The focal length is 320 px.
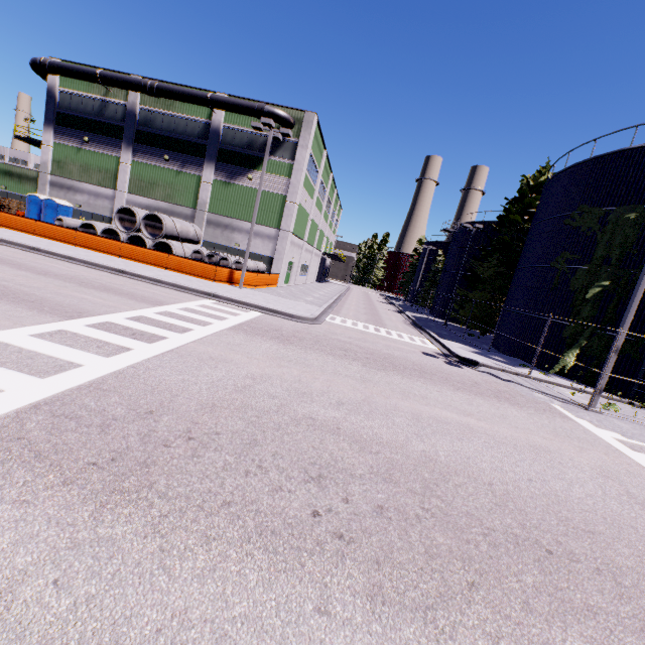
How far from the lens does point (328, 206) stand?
48938mm

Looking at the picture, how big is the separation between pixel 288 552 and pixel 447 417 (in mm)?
5926

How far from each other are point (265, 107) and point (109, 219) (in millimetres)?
18196

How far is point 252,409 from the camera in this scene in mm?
6047

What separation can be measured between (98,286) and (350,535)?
537 inches

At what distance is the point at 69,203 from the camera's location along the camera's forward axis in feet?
99.5

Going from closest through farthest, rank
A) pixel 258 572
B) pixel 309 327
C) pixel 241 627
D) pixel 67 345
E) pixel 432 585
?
pixel 241 627, pixel 258 572, pixel 432 585, pixel 67 345, pixel 309 327

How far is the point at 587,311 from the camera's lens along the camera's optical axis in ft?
55.0

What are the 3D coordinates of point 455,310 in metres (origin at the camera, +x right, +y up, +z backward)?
(15.98, 1.40, -38.88)

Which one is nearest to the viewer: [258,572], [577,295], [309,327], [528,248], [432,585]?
[258,572]

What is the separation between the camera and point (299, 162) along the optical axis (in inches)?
1099

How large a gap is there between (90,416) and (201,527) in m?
2.61

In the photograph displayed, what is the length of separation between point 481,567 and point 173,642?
10.6ft

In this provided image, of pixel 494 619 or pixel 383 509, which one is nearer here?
pixel 494 619

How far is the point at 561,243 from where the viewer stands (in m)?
18.9

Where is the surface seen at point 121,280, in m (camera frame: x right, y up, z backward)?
(-9.55, 1.99, -15.31)

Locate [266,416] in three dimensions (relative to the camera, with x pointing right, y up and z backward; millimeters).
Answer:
(-1026, -1728, -5914)

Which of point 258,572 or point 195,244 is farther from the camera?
point 195,244

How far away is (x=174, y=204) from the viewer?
1167 inches

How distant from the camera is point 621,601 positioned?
3.71m

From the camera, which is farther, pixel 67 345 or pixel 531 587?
pixel 67 345

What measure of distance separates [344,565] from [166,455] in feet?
8.49

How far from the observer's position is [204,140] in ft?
94.4
